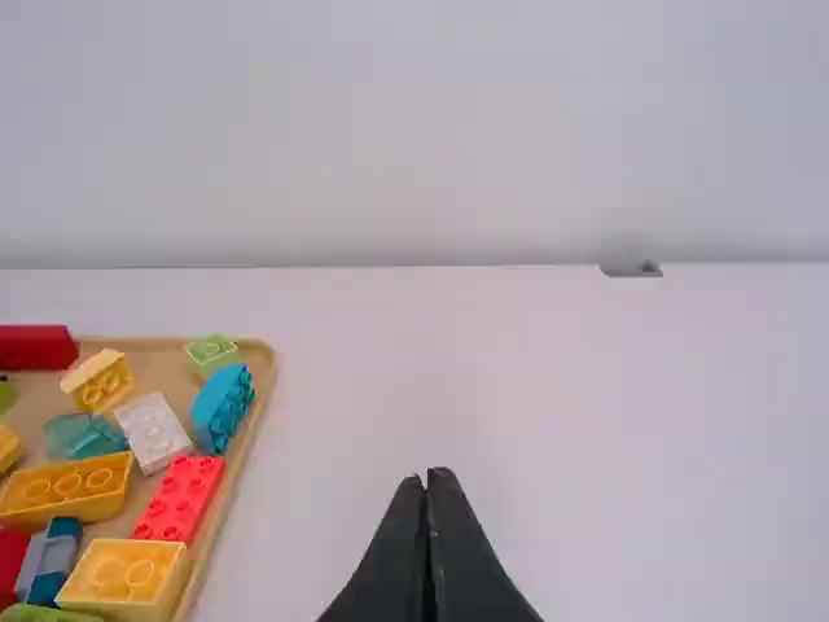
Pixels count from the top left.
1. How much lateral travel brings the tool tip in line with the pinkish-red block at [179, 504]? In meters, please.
0.143 m to the left
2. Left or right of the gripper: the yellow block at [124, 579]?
Left
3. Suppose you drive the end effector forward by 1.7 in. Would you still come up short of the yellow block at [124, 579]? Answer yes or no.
Yes
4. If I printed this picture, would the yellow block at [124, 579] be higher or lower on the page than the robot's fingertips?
Lower
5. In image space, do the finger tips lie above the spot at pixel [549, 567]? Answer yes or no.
Yes
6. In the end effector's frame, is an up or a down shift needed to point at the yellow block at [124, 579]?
Down
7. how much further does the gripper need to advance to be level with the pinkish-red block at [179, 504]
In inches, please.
5.6 in
